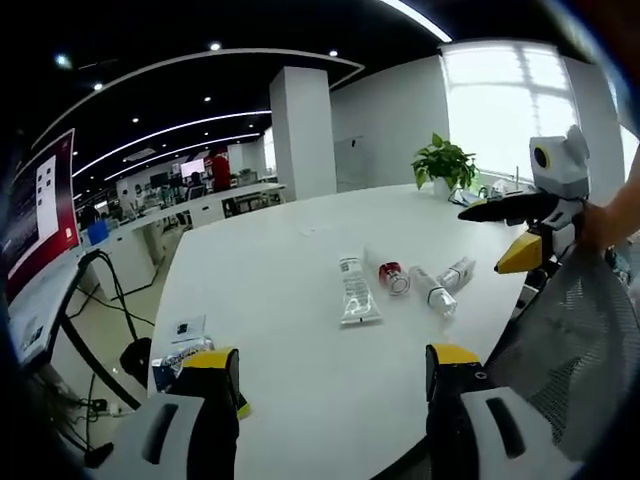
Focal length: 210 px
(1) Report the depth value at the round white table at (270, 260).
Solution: Approximately 49.5 centimeters.
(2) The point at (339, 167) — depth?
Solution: Estimated at 381.7 centimeters.
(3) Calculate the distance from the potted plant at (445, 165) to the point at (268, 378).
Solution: Around 113.1 centimeters.
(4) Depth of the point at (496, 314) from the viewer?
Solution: Estimated at 24.6 centimeters.
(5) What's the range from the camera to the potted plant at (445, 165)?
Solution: Depth: 90.2 centimeters.
